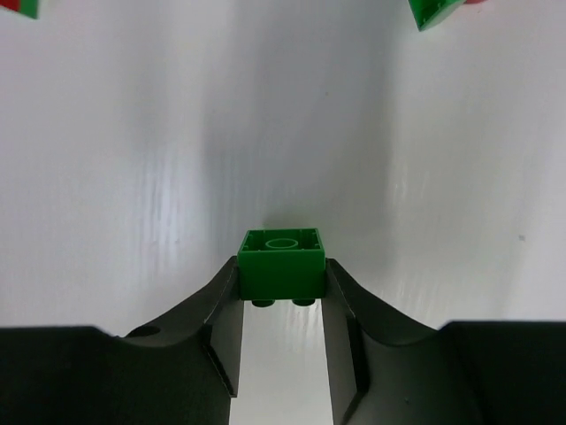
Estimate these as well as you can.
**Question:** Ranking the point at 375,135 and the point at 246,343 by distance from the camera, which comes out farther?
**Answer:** The point at 246,343

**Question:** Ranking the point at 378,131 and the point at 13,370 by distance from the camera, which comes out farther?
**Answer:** The point at 378,131

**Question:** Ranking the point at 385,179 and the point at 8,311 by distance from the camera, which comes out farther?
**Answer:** The point at 8,311

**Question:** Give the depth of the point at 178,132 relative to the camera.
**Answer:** 15.8 cm

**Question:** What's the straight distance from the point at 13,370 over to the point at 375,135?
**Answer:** 14.5 cm

